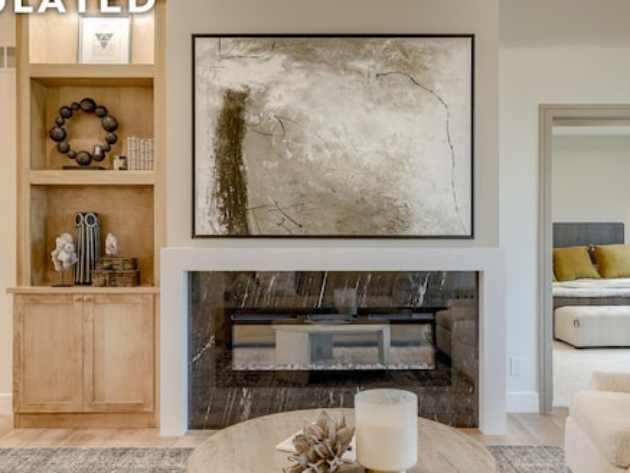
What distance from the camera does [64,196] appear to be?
4.11 m

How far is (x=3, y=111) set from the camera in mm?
4149

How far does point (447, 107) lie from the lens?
12.2ft

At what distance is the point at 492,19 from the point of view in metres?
3.71

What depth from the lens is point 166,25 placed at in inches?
148

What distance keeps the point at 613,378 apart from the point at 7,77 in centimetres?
420

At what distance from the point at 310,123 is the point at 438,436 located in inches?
84.3

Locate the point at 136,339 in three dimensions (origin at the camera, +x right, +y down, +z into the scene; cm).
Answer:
(-112, 65, 376)

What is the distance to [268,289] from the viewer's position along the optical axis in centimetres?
376

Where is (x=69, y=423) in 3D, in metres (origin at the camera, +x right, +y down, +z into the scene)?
(-1.56, 1.19, 3.80)

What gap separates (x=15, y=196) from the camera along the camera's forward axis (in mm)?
4134

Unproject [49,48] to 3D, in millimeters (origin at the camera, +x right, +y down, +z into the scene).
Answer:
(-1789, -1269, 4057)

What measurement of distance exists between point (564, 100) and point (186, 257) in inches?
109

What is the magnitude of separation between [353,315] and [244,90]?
5.17ft

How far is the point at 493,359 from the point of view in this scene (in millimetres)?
3673

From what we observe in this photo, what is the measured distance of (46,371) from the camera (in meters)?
3.76

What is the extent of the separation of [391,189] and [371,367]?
115 cm

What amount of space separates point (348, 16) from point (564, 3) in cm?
156
